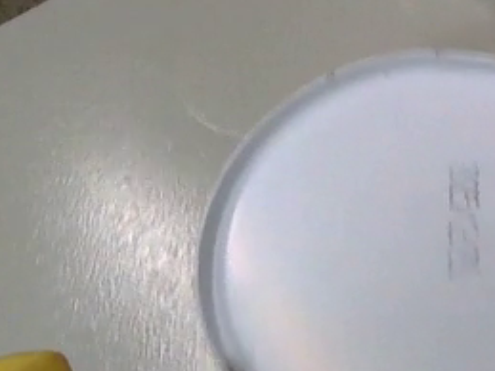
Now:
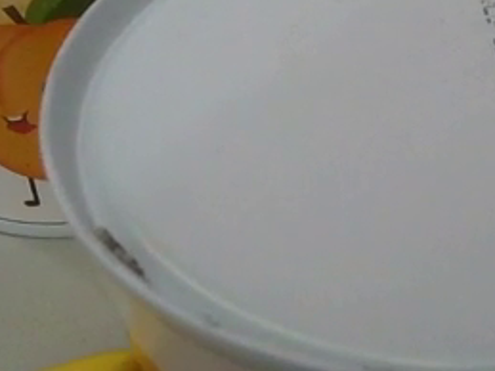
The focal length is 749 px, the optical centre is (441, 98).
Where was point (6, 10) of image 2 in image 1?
out of view
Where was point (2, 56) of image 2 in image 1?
out of view
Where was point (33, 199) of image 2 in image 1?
out of view
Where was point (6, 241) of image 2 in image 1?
out of view
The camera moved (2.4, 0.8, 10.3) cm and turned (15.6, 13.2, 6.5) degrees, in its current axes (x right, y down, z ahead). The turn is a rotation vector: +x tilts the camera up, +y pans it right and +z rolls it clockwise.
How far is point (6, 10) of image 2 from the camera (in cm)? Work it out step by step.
Match in image 1: out of view, so can't triangulate
Depth ≈ 10.1 cm
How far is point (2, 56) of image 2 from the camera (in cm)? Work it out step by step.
Match in image 1: out of view, so can't triangulate
Depth ≈ 10.6 cm
